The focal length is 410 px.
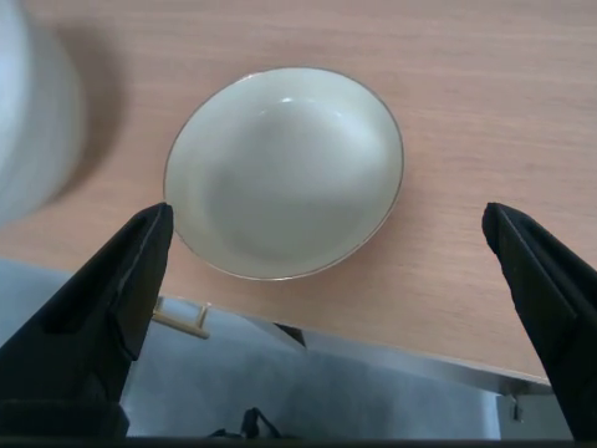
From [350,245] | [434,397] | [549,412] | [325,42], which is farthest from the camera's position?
[434,397]

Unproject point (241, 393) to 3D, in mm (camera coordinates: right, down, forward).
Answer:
(-137, 411, 977)

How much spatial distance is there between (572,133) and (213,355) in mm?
956

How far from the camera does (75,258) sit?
27.6 cm

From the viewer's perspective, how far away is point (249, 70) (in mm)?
305

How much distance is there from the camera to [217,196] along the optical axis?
0.842ft

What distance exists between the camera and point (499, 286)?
21.0 centimetres

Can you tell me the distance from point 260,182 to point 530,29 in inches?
8.07

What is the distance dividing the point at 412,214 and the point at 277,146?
0.10m

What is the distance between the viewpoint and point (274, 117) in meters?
0.27

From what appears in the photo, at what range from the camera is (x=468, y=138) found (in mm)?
246

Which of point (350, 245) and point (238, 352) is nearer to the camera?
point (350, 245)

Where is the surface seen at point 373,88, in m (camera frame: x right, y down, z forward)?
(0.051, -0.091, 0.273)

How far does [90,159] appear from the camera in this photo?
30.5cm

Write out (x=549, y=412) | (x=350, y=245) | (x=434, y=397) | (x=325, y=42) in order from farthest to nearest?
(x=434, y=397)
(x=549, y=412)
(x=325, y=42)
(x=350, y=245)

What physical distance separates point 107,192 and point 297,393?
0.80 m

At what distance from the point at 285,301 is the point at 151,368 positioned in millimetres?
948

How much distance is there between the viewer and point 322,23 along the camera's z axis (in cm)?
30.6

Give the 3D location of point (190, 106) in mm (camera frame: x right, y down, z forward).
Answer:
(-81, -88, 303)

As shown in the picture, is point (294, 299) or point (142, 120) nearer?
point (294, 299)

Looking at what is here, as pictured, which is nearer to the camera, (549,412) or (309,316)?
(309,316)

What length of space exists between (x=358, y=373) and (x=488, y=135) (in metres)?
0.81

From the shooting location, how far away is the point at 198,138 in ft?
0.88
